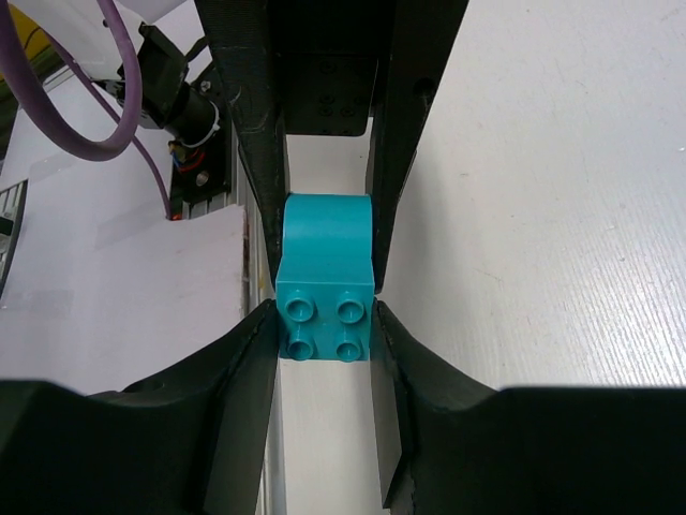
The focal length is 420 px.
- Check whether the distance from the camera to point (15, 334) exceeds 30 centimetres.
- Yes
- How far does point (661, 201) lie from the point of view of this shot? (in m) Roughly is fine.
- Roughly 0.29 metres.
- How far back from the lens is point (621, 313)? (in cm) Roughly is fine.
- 28 centimetres, roughly.
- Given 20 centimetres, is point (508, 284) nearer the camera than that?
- No
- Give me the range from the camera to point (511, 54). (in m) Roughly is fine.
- I'd say 0.38 metres.
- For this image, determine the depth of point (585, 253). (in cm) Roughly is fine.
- Around 30 centimetres.
